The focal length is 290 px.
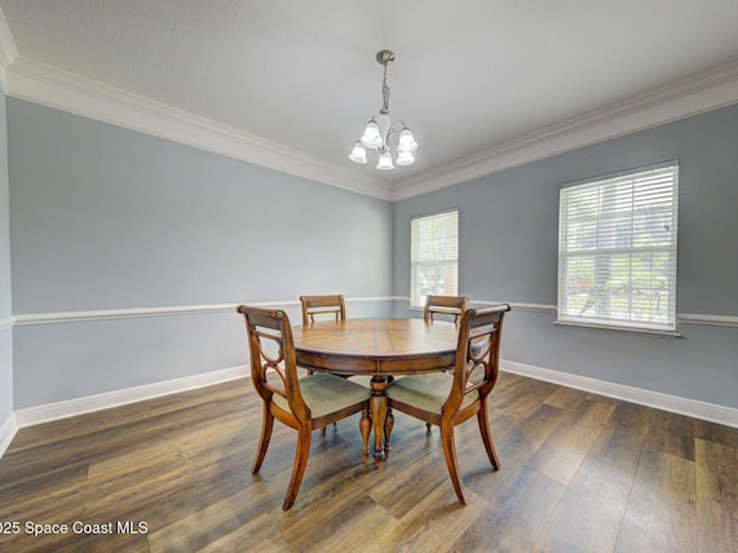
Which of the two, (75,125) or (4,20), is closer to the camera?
(4,20)

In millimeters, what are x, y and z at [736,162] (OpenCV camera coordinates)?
(2632, -817, 1944)

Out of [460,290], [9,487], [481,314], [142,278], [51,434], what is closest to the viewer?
[481,314]

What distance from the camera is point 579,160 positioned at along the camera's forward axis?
8.78 feet

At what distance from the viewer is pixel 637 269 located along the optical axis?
2.35 m

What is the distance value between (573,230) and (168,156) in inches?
151

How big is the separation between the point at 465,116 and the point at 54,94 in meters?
3.20

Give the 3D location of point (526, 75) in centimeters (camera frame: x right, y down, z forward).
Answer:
(116, -146, 207)

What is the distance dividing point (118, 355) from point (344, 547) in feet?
7.91

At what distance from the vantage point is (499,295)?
3.30 metres

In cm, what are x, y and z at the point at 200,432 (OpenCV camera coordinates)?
(-115, 108, 210)

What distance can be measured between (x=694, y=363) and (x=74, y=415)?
471 centimetres

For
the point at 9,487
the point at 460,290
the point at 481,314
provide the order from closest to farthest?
the point at 481,314
the point at 9,487
the point at 460,290

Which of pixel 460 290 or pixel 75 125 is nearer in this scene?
pixel 75 125

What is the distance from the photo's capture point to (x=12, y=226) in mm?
2155

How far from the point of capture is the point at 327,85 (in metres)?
2.28

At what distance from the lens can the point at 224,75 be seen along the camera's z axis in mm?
2221

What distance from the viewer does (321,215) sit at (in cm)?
380

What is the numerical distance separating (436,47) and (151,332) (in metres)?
3.15

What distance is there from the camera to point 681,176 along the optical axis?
2.14 meters

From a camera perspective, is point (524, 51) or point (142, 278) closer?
point (524, 51)

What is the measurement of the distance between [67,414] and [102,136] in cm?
215

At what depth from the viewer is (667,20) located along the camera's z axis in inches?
61.9
